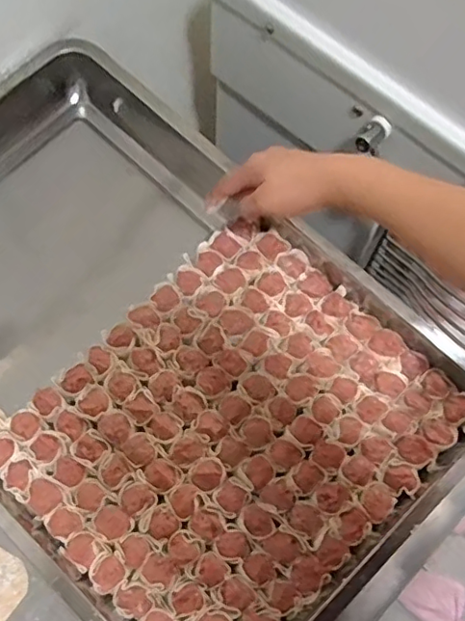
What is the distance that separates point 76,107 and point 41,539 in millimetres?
475

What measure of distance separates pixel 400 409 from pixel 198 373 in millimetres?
185

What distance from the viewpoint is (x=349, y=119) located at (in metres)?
0.661

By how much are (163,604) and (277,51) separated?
1.884 ft

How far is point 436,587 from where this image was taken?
46.28 inches

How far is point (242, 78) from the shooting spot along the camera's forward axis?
74.7 cm

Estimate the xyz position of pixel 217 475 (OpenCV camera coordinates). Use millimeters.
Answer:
(-13, 146, 474)

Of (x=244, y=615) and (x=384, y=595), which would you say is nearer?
(x=244, y=615)

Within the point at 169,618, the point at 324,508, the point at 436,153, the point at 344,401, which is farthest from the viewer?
the point at 436,153

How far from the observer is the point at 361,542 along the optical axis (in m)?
0.459

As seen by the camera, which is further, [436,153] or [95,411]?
[436,153]

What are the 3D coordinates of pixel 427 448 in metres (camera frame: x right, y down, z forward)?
(0.171, 0.124, 0.490)

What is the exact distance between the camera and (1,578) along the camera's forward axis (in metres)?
0.455

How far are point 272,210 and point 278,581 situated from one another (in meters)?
0.307

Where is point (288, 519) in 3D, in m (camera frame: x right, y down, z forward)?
(0.048, 0.180, 0.461)

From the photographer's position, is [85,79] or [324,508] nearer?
[324,508]

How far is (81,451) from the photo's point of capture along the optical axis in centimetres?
47.9

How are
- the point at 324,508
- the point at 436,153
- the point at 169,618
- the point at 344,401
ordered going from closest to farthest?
the point at 169,618 → the point at 324,508 → the point at 344,401 → the point at 436,153

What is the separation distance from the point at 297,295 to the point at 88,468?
25.3 cm

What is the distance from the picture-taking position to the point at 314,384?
51.9 cm

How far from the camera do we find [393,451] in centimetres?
49.2

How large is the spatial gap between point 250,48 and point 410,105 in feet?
0.665

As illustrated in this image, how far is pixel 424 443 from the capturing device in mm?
492
